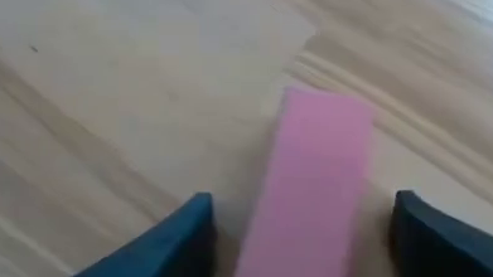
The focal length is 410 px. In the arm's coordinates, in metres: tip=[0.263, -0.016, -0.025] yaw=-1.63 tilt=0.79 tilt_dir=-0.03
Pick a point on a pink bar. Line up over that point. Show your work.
Pink bar: pixel (305, 217)
Where the gripper would land: (307, 211)
Error right in the image ≈ -0.001 m
Error up in the image ≈ -0.005 m
Image right, in the arm's axes = (cos(yaw), sin(yaw)) = (cos(-1.63), sin(-1.63)) = (-0.059, -0.998)
Image up, in the arm's axes = (-sin(yaw), cos(yaw)) = (0.998, -0.059)
Move = error right × image right + error up × image up = -0.001 × (-0.059, -0.998) + (-0.005) × (0.998, -0.059) = (-0.005, 0.001) m
Target = tip + move = (0.263, -0.016) + (-0.005, 0.001) = (0.258, -0.015) m
Length of the move = √((-0.005)² + 0.001²) = 0.005 m
Lined up before the move (within 0.02 m)? 0.005 < 0.02, so yes
